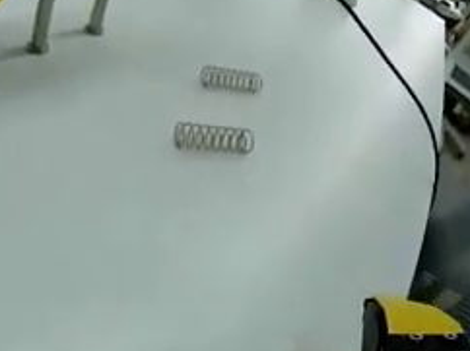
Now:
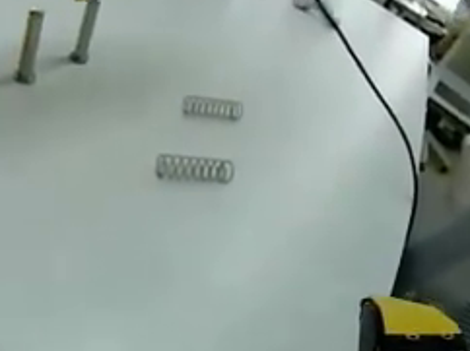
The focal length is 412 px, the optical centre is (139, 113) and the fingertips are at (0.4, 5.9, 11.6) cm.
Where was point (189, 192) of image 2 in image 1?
[207, 163]
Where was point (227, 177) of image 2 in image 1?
[247, 147]
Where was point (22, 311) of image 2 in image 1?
[31, 286]
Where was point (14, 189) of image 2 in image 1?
[26, 158]
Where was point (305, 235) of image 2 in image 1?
[327, 208]
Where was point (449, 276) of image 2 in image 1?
[469, 257]
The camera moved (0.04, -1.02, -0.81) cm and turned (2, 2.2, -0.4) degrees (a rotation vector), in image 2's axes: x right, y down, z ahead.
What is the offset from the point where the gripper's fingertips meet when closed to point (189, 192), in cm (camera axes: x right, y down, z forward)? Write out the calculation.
Same point in image 1: (207, 163)
Lens distortion: too large to triangulate
Depth by eye ≈ 25.9 cm
Right of the camera = (x - centre x) × depth / focal length = (189 - 139) × 25.9 / 412 = 3.1 cm
Down from the camera = (y - centre y) × depth / focal length = (192 - 113) × 25.9 / 412 = 5.0 cm
From the fingertips = (right, down, depth) - fingertips = (3.1, 5.0, 25.9) - (0.4, 5.9, 11.6) = (2.7, -0.9, 14.3) cm
Between the fingers? no
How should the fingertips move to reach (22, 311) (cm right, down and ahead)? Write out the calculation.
Same point in image 1: (31, 286)
Lens distortion: too large to triangulate
Depth by eye ≈ 16.2 cm
Right of the camera ≈ -5.2 cm
Down from the camera ≈ 8.8 cm
From the fingertips = (right, down, depth) - fingertips = (-5.2, 8.8, 16.2) - (0.4, 5.9, 11.6) = (-5.6, 2.9, 4.6) cm
Between the fingers? no
